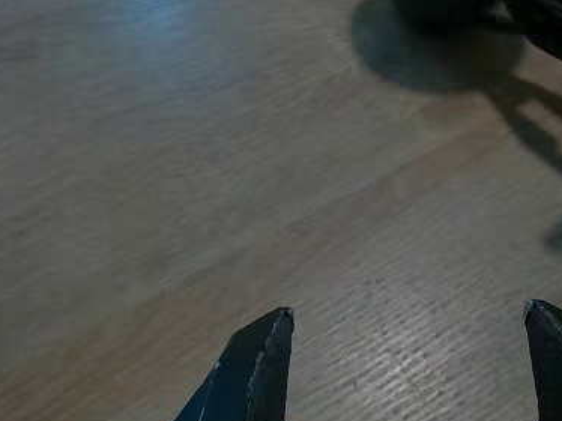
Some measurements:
Input: What depth would a depth sensor at the camera report for the spot at <2, 229>? Measure in m.
Output: about 0.275 m
Input: Depth reading at the spot at <534, 336>? Measure in m.
Output: about 0.102 m
Input: distance from camera to the spot at <487, 45>? Measure in m.
Output: about 0.313 m
